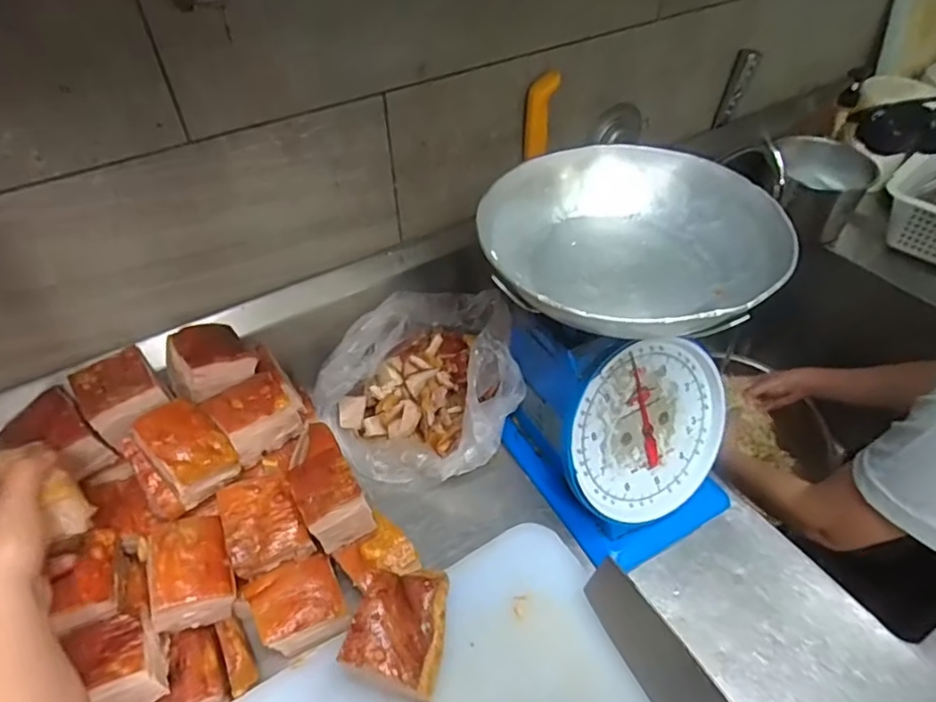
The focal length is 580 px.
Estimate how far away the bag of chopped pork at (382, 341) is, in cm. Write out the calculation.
Edge pixels: (311, 393), (525, 392)
Real size ~ 26.0 cm
Size in the image = sqrt((525 - 311)**2 + (393 - 392)**2) = 214 px
Distance from the camera = focal length * real size / size in the image = 580 * 26.0 / 214 = 70.5 cm
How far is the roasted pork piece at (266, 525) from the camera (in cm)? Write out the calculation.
Edge pixels: (239, 480), (274, 568)
Real size ~ 9.1 cm
Size in the image = sqrt((274 - 239)**2 + (568 - 480)**2) = 95 px
Distance from the camera = focal length * real size / size in the image = 580 * 9.1 / 95 = 55.6 cm
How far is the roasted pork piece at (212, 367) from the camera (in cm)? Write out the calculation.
Edge pixels: (165, 361), (259, 361)
Real size ~ 9.8 cm
Size in the image = 259 - 165 = 94 px
Distance from the camera = focal length * real size / size in the image = 580 * 9.8 / 94 = 60.5 cm
